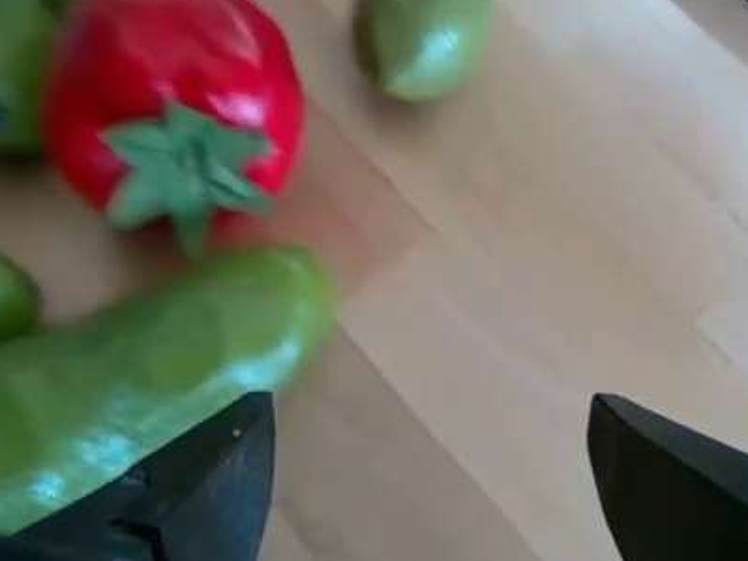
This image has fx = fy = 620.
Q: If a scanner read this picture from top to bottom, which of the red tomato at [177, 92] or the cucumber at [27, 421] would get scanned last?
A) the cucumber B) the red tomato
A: A
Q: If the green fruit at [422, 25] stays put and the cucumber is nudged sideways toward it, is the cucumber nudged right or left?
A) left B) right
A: B
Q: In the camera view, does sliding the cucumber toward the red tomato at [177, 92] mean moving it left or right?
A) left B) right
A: B
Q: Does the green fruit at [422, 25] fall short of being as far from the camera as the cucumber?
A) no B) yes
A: A
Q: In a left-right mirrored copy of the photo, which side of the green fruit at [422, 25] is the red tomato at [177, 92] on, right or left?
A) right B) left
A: A
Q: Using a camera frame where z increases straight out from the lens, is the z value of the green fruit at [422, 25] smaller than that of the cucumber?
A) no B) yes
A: A
